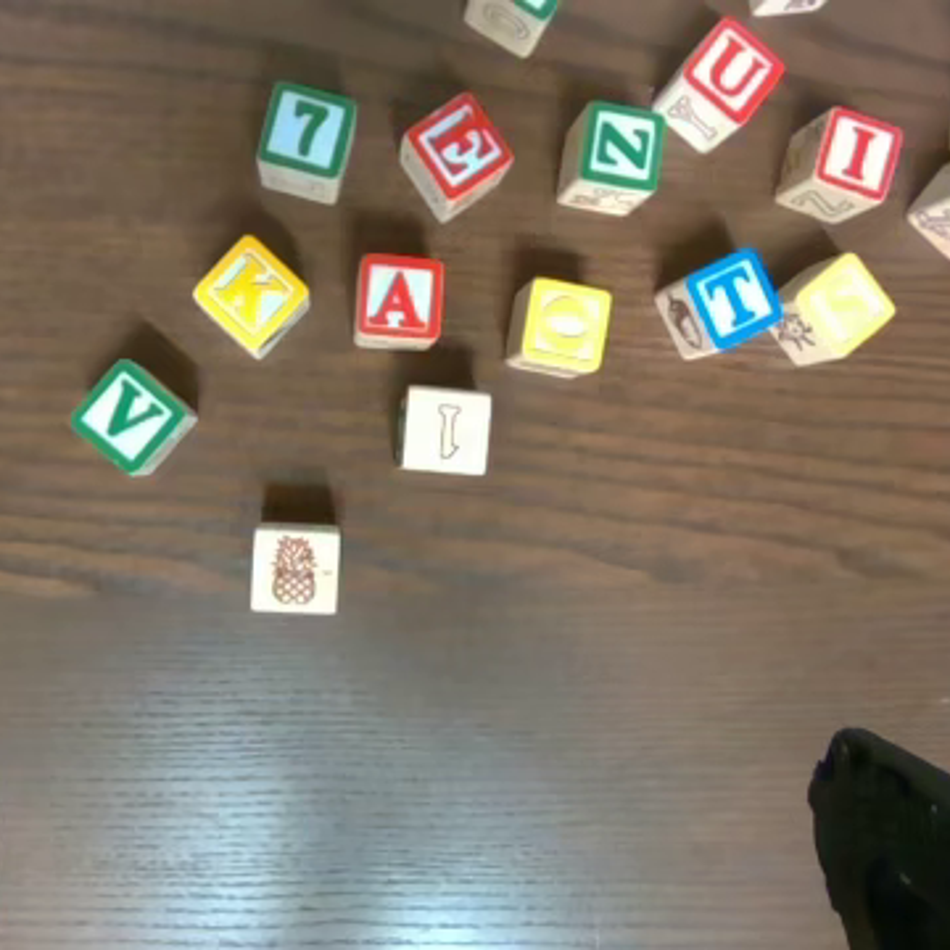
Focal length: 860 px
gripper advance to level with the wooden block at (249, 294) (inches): 9
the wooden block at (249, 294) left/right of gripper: left
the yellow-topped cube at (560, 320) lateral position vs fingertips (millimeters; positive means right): 61
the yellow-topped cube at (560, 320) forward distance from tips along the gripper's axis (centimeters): 23
